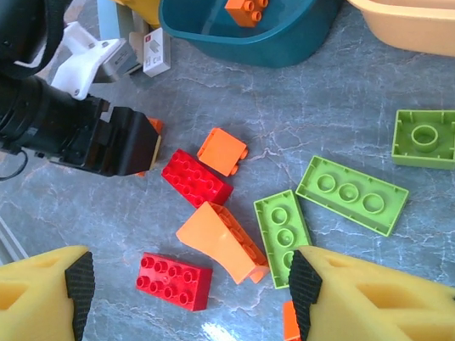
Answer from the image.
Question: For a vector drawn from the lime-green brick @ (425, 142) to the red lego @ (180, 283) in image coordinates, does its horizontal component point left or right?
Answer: Left.

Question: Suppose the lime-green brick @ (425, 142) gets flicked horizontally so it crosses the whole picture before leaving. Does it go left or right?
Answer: Left.

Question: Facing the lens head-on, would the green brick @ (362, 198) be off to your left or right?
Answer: Left.

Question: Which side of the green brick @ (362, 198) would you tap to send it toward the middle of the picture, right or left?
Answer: Right.

